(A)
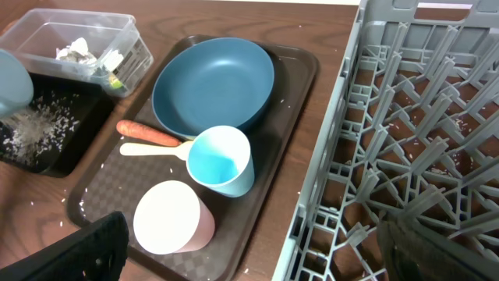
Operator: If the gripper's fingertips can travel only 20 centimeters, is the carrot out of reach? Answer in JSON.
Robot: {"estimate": true}
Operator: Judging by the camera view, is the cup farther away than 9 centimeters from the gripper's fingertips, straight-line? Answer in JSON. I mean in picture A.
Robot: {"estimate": true}
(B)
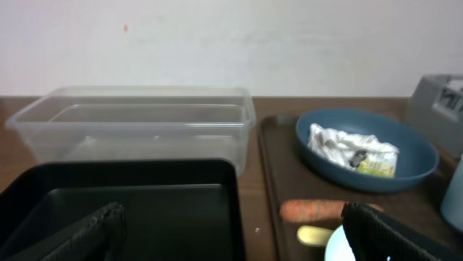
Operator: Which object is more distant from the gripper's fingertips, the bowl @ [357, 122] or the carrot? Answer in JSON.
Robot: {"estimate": "bowl"}
